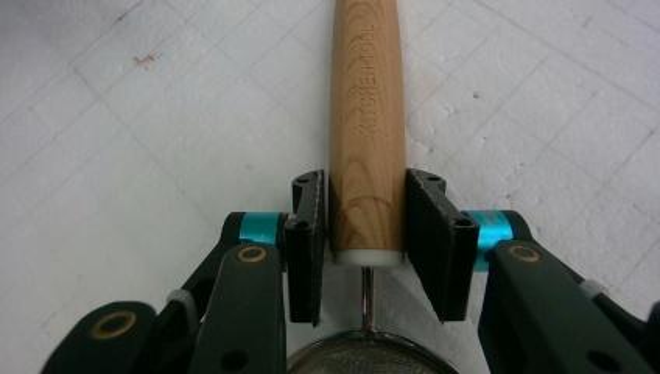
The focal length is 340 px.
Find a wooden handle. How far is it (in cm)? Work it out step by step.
Location: (368, 151)
Endpoints: (330, 133), (403, 133)
Size in the image = 403 - 330 = 73 px
Actual size ≈ 2.1 cm
Distance = focal length × actual size / size in the image = 340 × 2.1 / 73 = 9.8 cm
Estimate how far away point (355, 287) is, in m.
0.105
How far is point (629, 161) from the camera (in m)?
0.103
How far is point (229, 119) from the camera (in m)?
0.127
